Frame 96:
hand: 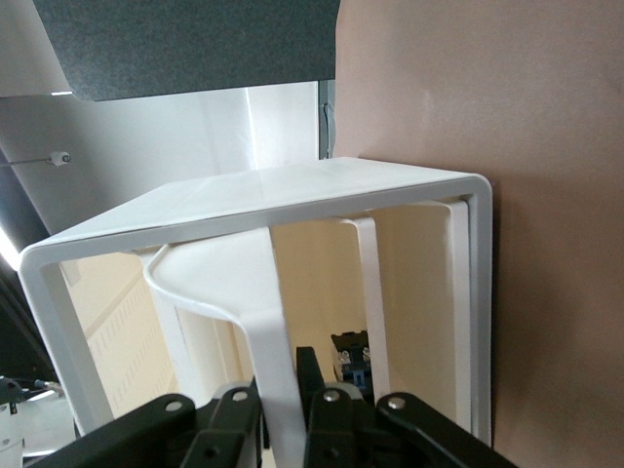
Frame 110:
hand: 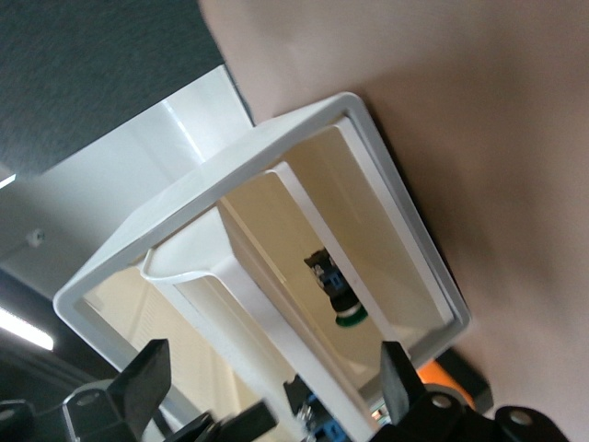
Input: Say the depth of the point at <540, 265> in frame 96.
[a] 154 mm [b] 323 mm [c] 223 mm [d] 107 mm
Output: c
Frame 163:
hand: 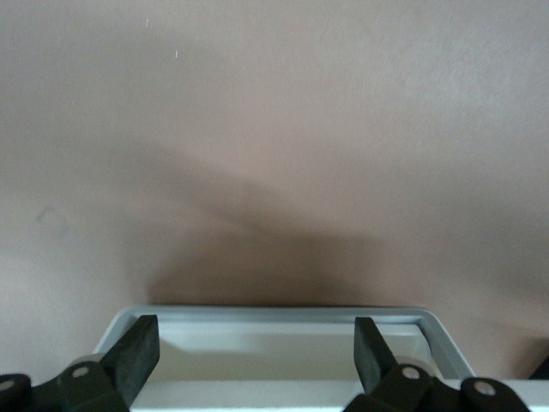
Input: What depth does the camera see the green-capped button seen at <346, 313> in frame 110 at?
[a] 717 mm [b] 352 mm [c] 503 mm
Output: b
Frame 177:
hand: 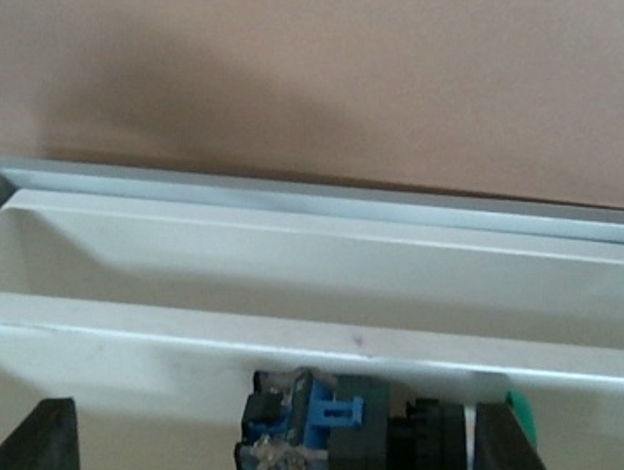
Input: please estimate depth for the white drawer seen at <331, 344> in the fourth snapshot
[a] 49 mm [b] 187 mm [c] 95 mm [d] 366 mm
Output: b
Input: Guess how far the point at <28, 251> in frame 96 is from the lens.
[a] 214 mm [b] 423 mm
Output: a
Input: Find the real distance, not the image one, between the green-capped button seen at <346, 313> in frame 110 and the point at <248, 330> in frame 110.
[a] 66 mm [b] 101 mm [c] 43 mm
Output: b
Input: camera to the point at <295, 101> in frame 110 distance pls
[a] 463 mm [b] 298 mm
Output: a
